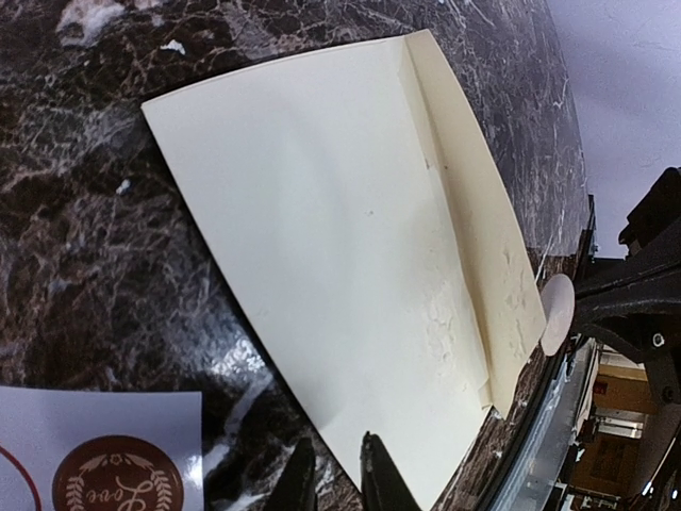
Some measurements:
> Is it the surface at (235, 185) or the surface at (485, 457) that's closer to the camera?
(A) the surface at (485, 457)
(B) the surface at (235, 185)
B
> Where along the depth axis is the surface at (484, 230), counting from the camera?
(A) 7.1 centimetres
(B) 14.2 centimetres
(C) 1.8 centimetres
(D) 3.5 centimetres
B
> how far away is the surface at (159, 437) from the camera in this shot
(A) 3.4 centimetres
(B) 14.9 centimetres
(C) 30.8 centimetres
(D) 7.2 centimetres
D
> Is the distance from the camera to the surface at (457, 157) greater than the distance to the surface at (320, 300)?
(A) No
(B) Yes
B
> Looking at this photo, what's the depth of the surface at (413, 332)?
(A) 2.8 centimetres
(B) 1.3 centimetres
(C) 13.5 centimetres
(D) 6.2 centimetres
C
